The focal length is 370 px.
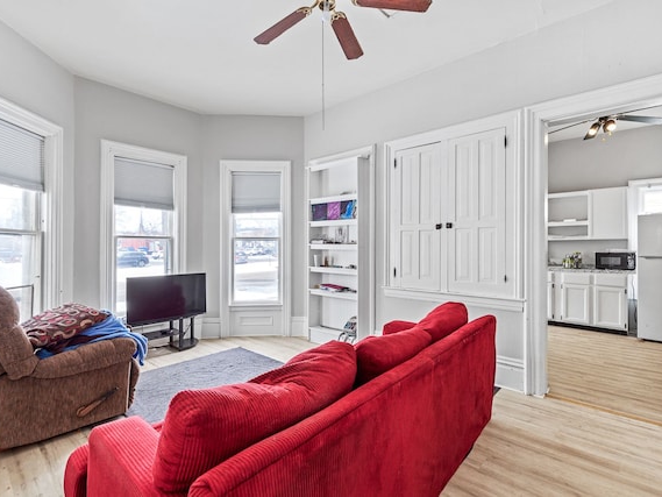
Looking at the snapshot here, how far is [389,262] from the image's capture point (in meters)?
4.09

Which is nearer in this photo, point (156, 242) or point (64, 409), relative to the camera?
point (64, 409)

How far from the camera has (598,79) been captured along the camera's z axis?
2816 mm

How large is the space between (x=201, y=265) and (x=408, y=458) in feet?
13.3

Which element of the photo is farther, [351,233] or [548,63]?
[351,233]

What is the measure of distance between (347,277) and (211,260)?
6.00 feet

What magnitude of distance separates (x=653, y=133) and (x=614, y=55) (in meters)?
3.71

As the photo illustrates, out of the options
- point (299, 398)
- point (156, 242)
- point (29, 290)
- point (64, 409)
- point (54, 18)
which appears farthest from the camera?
point (156, 242)

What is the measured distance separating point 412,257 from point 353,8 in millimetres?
2276

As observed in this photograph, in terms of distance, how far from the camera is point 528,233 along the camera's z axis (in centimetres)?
311

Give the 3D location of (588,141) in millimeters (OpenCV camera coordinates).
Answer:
(4014, -1674, 5954)

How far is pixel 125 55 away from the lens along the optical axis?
3.38 metres

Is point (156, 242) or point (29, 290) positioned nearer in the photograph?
point (29, 290)

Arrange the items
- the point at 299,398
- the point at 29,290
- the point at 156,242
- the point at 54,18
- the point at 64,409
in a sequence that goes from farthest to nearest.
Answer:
the point at 156,242 → the point at 29,290 → the point at 54,18 → the point at 64,409 → the point at 299,398

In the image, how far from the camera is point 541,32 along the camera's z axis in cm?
305

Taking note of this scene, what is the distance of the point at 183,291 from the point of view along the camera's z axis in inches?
172

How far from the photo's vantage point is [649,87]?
2.60m

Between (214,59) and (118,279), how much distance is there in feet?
8.54

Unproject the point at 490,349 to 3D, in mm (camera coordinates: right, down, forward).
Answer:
(1001, 637, 2377)

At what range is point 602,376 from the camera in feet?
11.8

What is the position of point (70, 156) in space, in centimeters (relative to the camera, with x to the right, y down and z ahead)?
(-262, -92, 367)

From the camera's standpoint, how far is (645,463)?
219 centimetres

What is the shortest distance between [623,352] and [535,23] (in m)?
3.71
